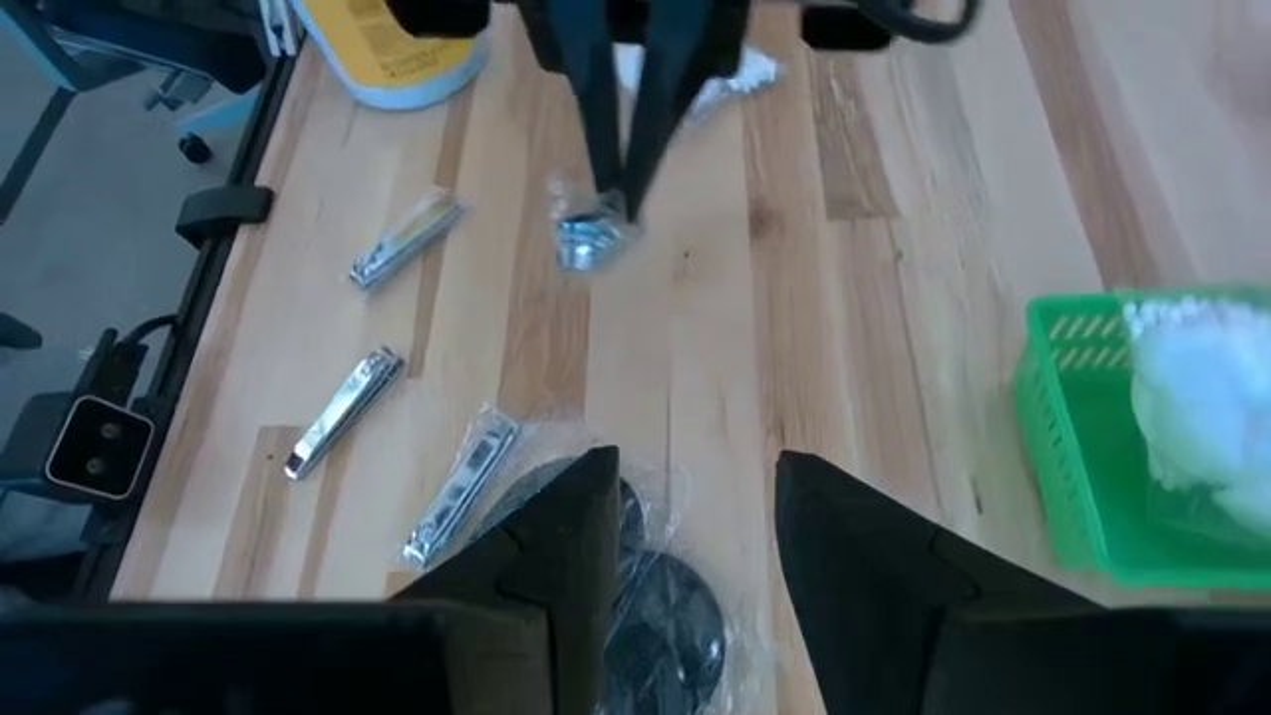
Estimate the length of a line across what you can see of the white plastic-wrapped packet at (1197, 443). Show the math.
Real size ≈ 9.4 cm
Edge pixels: (1197, 298), (1197, 533)
Size in the image = 533 - 298 = 235 px
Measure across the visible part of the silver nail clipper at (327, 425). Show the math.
Real size ≈ 7.9 cm
Edge pixels: (285, 472), (392, 353)
Size in the image = √((392 - 285)² + (472 - 353)²) = 160 px
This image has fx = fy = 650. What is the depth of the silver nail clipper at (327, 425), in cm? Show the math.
Distance = focal length × real size / size in the image = 650 × 7.9 / 160 = 32.1 cm
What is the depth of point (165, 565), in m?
0.317
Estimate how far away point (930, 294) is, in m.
0.334
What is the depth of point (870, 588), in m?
0.071
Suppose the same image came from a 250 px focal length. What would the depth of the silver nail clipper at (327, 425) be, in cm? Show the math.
Distance = focal length × real size / size in the image = 250 × 7.9 / 160 = 12.3 cm
